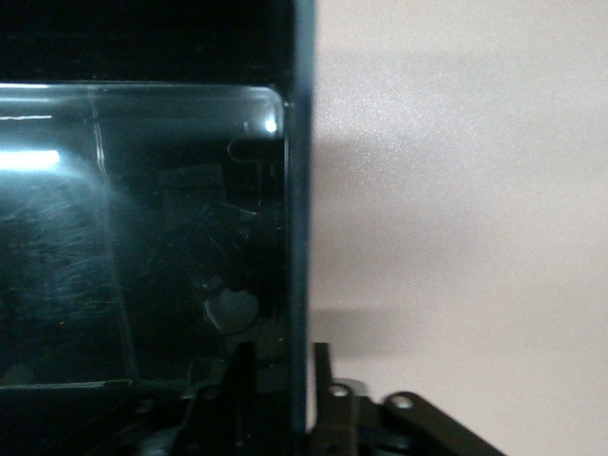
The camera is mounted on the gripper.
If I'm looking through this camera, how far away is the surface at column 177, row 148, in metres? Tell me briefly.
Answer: The estimated depth of the surface at column 177, row 148 from the camera is 0.158 m.
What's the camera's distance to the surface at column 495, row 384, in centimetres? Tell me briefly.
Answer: The surface at column 495, row 384 is at a depth of 19.8 cm.
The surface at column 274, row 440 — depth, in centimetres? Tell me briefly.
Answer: In camera coordinates, the surface at column 274, row 440 has a depth of 16.8 cm.
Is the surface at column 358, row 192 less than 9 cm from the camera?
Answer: No
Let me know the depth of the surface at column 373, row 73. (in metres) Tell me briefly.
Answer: Along the camera's viewing axis, the surface at column 373, row 73 is 0.165 m out.
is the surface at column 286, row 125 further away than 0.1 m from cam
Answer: Yes
